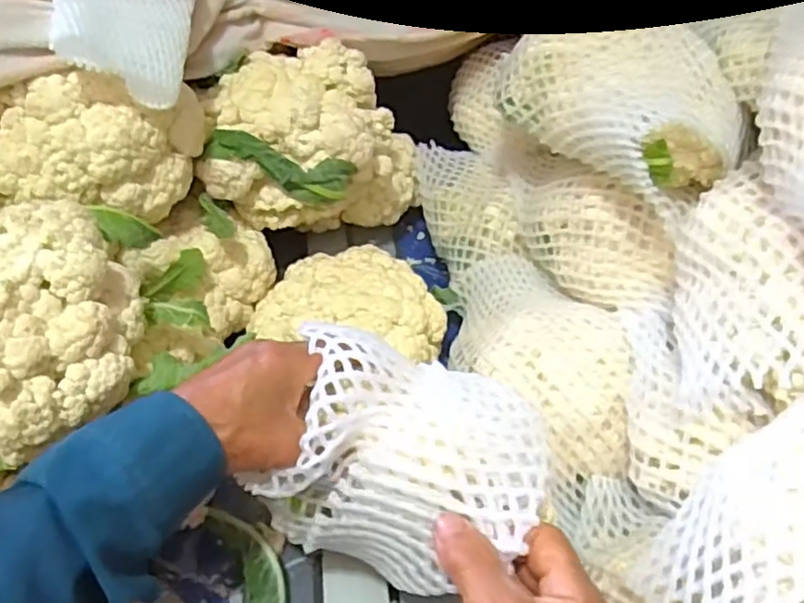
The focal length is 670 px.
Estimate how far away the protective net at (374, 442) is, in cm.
40.0
